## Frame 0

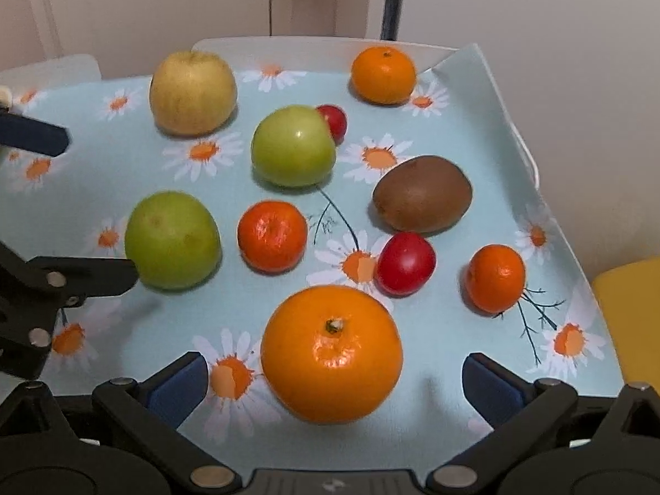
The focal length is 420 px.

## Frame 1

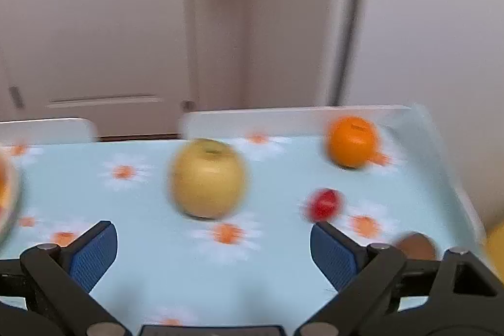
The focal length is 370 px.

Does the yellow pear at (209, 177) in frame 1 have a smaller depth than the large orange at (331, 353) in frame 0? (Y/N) N
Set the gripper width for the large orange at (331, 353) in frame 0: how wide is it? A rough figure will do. ~6 centimeters
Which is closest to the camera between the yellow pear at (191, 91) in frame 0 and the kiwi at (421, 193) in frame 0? the kiwi
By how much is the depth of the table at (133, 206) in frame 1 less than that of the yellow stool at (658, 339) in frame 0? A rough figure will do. 23 centimeters
